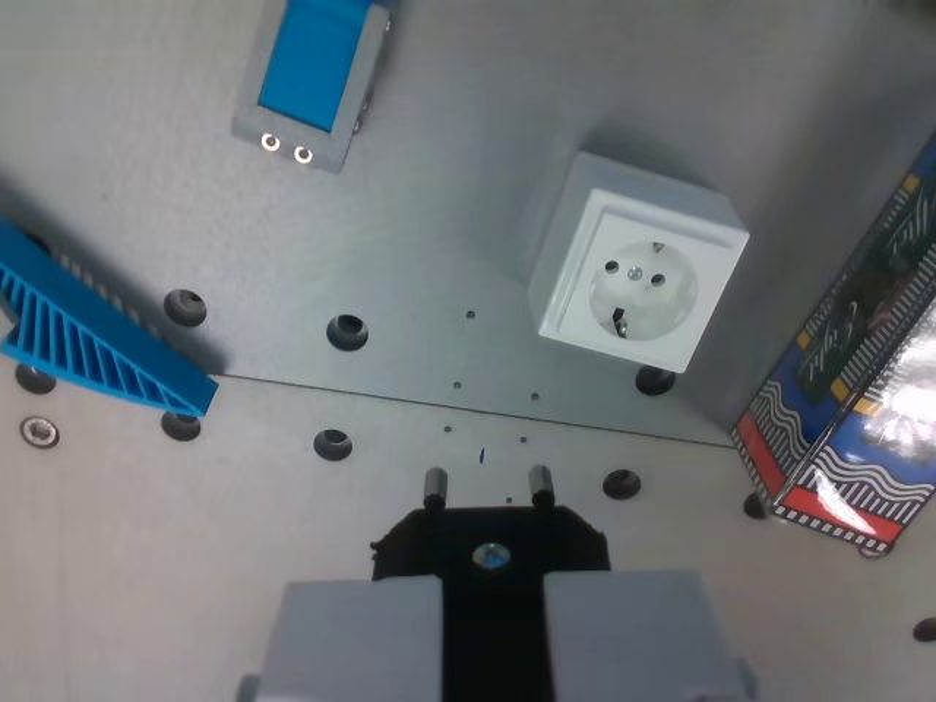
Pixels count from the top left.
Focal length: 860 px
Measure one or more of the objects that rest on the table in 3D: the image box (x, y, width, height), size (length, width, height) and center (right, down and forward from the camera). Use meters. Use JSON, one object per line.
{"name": "white power socket", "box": [528, 154, 221, 219], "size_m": [0.063, 0.062, 0.051], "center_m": [0.062, -0.037, 0.338]}

